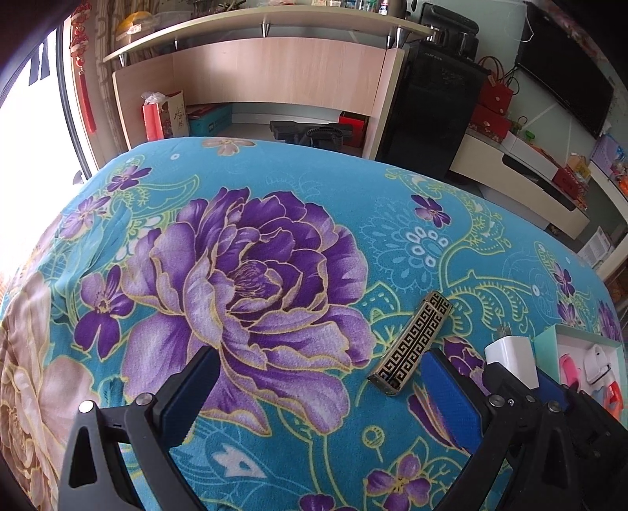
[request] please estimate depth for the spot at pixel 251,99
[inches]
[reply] 40.5
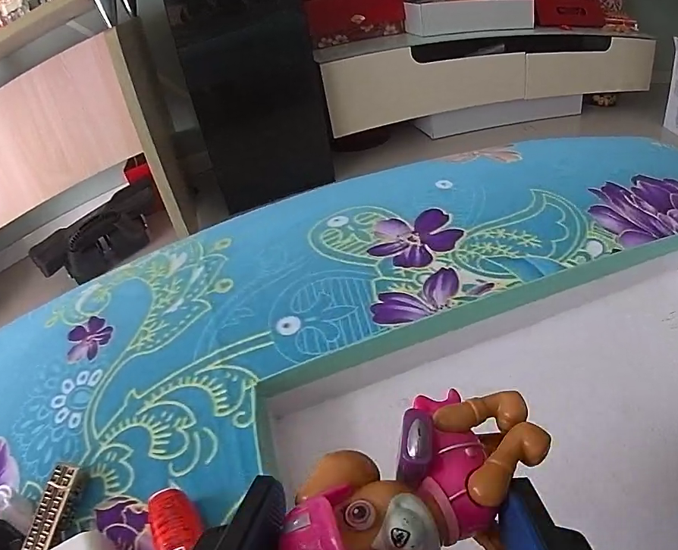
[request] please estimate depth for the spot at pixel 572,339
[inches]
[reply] 9.2
